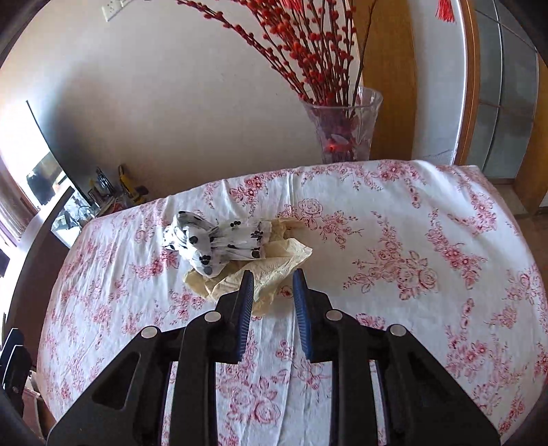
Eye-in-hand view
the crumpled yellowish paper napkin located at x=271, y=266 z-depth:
5.4 inches
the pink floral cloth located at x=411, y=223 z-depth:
5.7 inches
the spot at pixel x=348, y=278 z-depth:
5.4 inches
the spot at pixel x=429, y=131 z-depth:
19.4 inches
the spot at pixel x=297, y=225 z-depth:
6.9 inches
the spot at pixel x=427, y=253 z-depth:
5.1 inches
